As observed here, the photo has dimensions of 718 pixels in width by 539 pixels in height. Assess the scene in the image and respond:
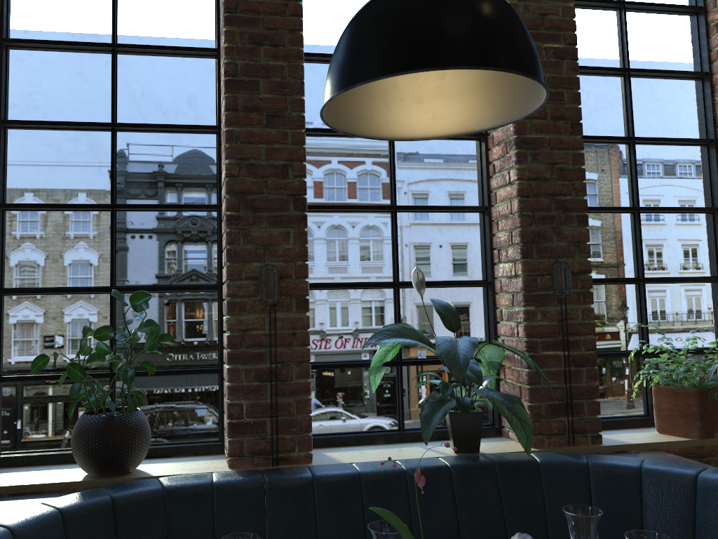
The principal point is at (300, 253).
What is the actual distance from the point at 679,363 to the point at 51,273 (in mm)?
2687

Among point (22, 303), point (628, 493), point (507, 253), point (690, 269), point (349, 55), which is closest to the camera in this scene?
point (349, 55)

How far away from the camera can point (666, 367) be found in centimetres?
287

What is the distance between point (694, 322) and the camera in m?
2.99

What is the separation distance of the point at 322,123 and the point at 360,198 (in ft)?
1.23

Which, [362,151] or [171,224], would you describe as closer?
[171,224]

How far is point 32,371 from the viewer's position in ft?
7.23

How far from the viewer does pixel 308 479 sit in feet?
7.10

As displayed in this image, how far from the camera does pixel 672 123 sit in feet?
10.1

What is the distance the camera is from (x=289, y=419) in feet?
7.64

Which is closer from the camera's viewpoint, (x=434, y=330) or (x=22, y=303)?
(x=22, y=303)

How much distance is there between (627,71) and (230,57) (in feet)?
6.45

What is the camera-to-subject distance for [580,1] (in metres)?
3.01

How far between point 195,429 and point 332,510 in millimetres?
705

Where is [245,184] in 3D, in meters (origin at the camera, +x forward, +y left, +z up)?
(2.38, 0.21, 0.26)

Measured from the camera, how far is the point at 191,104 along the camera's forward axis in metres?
2.67

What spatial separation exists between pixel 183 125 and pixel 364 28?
144cm

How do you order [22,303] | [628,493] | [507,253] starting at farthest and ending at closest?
[507,253] > [22,303] > [628,493]

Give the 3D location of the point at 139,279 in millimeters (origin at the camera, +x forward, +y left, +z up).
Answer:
(2564, 668, -108)

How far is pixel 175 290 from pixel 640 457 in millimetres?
1968

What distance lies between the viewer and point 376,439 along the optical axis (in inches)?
103

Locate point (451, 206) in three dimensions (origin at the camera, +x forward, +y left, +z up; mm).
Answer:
(2791, -681, 212)

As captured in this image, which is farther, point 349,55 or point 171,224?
point 171,224
